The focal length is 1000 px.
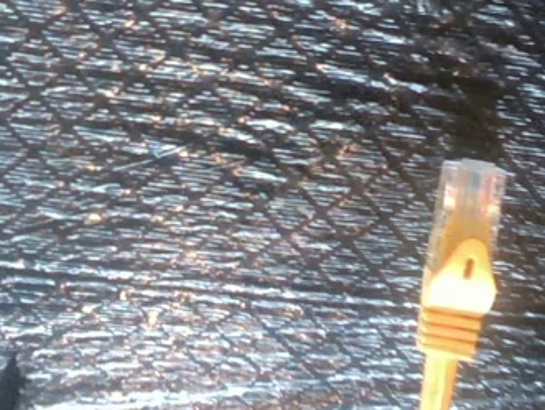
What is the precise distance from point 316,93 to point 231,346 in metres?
0.06

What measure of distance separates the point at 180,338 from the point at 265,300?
2.1 cm

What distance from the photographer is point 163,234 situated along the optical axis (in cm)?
20.4

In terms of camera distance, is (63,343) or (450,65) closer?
(450,65)

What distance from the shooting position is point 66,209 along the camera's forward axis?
20.2 cm

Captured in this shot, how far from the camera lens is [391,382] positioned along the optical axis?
0.22 meters

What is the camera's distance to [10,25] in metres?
0.18

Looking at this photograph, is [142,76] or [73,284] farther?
[73,284]

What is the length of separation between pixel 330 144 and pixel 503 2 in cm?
4.2

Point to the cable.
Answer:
(460,259)

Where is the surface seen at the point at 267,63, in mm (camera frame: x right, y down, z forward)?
(-1, -26, 185)

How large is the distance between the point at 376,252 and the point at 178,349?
48mm

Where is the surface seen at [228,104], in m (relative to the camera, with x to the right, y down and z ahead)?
(-0.008, -0.019, 0.189)

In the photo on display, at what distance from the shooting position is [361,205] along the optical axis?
20.0 centimetres

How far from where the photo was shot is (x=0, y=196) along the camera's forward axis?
0.20 metres

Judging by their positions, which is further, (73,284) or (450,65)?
(73,284)

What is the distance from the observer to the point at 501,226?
0.666 feet

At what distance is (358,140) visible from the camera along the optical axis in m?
0.19
